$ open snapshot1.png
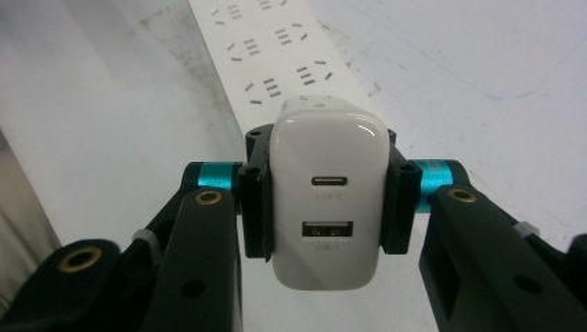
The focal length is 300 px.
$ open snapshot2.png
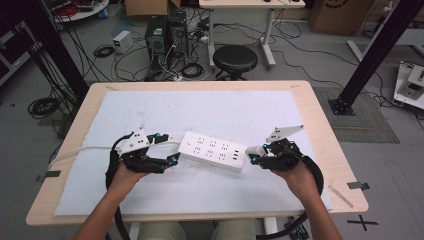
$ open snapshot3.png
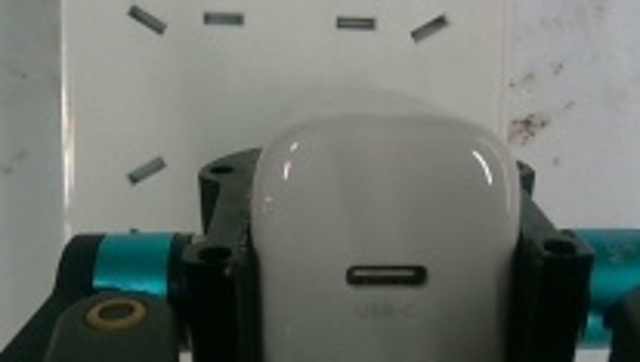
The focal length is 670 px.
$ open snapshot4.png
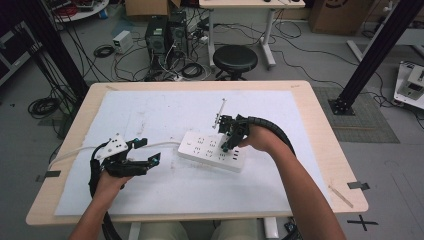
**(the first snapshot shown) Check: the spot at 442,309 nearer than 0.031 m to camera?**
no

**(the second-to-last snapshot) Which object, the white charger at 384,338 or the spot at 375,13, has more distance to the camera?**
the spot at 375,13

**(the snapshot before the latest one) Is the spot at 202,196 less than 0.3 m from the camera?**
yes

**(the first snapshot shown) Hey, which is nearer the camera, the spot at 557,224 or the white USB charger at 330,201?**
the white USB charger at 330,201

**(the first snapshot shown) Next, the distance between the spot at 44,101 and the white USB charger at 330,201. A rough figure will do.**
0.27 m

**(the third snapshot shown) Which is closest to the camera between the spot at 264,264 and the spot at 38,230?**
the spot at 264,264

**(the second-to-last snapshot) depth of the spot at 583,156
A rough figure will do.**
0.17 m

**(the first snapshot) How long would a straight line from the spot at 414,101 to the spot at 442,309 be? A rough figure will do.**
0.19 m

